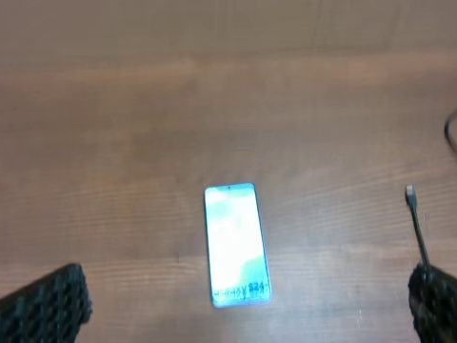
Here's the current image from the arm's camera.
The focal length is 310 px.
Figure out the distance from the fingertips to the phone near [241, 287]. Give it in cm. No need to be exact.
=> 32 cm
